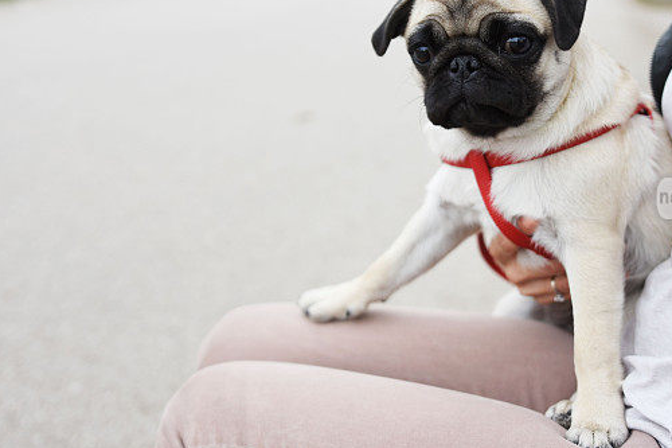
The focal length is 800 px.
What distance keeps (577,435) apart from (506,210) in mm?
514

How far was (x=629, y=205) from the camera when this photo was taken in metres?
1.66

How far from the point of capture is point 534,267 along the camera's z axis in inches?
70.6

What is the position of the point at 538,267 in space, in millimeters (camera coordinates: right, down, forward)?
(460, 98, 1781)

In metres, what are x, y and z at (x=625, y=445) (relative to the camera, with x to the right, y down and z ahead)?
(0.46, 0.36, 1.25)

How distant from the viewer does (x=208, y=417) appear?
4.59ft

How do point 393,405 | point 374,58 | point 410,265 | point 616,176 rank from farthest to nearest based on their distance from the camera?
point 374,58, point 410,265, point 616,176, point 393,405

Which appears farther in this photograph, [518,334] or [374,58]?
[374,58]

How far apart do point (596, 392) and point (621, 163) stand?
50 cm

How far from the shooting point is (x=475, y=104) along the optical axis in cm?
169

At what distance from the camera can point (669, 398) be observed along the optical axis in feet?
4.11

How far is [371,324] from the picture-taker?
184cm

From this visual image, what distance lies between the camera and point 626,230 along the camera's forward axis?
67.7 inches

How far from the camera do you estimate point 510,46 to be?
1.75 meters

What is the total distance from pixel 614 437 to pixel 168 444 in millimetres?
775

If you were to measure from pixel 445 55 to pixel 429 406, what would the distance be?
0.85 m

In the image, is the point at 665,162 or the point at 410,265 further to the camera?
the point at 410,265

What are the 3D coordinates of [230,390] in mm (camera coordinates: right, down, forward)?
(-181, 290, 1427)

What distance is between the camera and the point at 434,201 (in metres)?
1.92

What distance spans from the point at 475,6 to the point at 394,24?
0.26m

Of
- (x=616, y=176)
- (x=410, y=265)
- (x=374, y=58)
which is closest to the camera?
(x=616, y=176)

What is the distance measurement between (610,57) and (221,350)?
1.14 metres
